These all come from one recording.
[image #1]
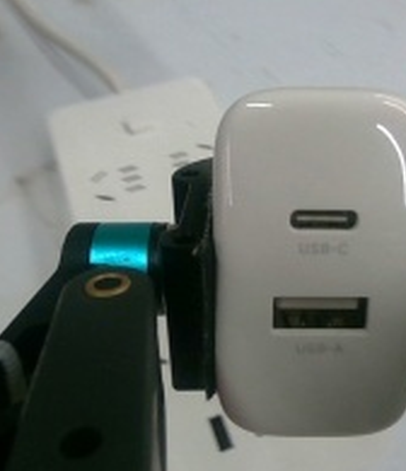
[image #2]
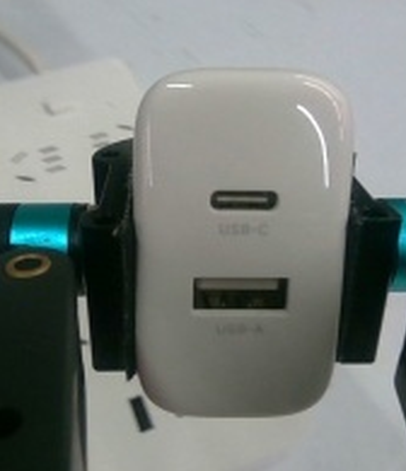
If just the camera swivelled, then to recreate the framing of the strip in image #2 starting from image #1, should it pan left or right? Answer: right
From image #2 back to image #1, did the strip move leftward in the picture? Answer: no
